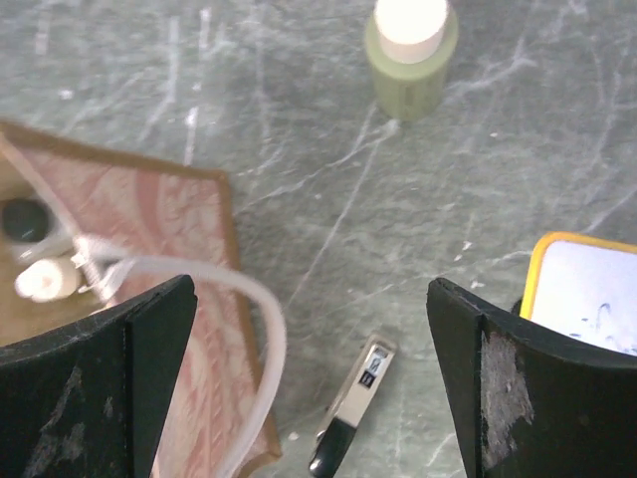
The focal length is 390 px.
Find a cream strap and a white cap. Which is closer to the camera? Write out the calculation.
Cream strap: pixel (96, 249), depth ≈ 20.4 cm
White cap: pixel (410, 25), depth ≈ 25.6 cm
Compare the depths: 20.4 < 25.6
Answer: cream strap
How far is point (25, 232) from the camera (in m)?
0.294
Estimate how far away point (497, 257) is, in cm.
39.8
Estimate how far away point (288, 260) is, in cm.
44.0
